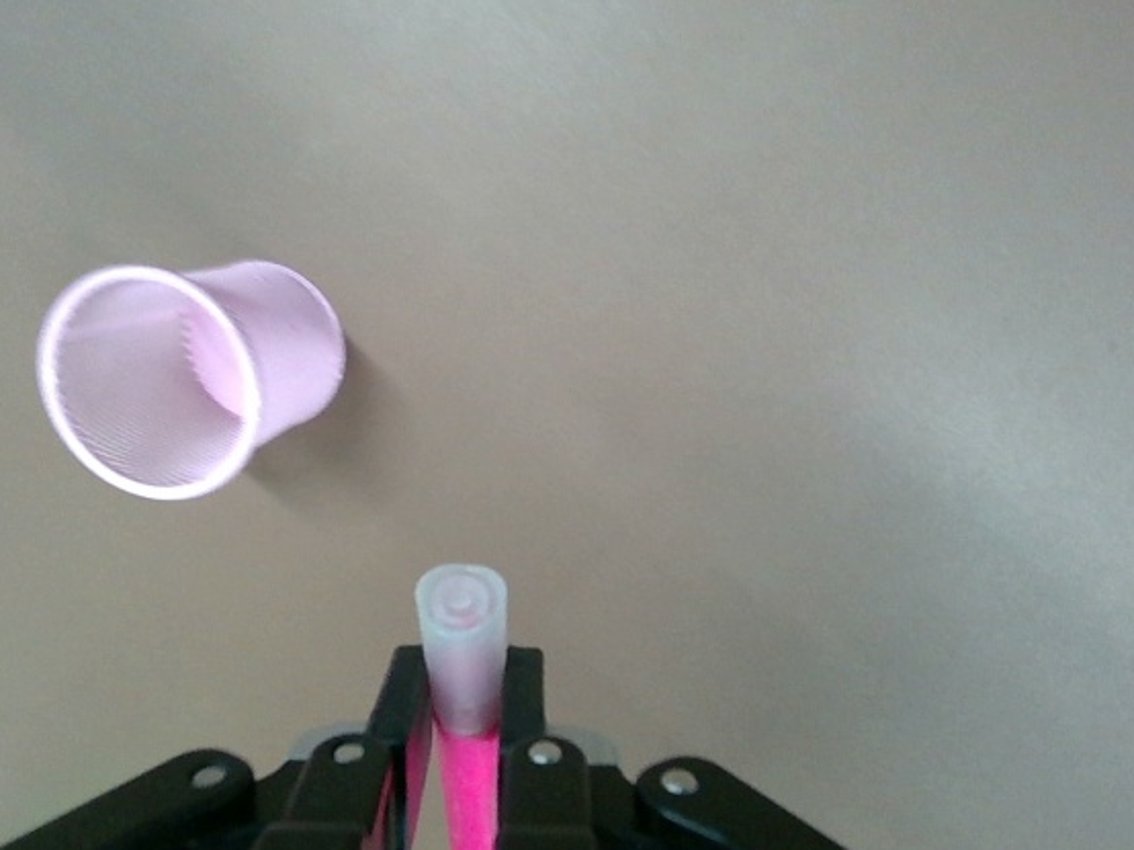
Determine the physical width of the light pink cup at (170, 373).
=> about 0.086 m
What's the physical length of the light pink cup at (170, 373)?
=> about 0.127 m
How far off is the light pink cup at (170, 373) from the pink marker at (457, 595)?
=> about 0.279 m
Is the light pink cup at (170, 373) nearer to the camera than the pink marker at (457, 595), or the other way round?
=> the pink marker
